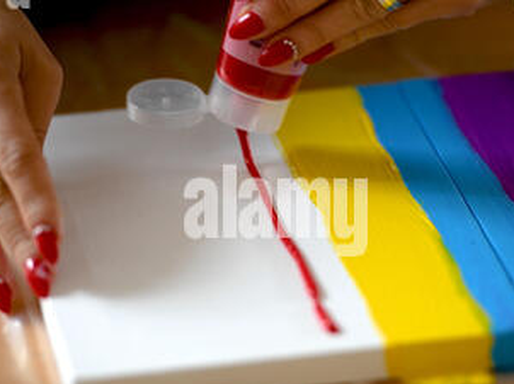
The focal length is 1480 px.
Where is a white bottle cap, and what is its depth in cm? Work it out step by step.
Location: (196, 104)
Edge pixels: (128, 99), (285, 112)
Apparent size = √((285 − 128)² + (112 − 99)²) = 158 px
Real size ≈ 6.8 cm
Distance from the camera = focal length × real size / apparent size = 1480 × 6.8 / 158 = 63.7 cm
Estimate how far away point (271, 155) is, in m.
0.625
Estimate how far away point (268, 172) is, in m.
0.615
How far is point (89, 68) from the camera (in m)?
0.720
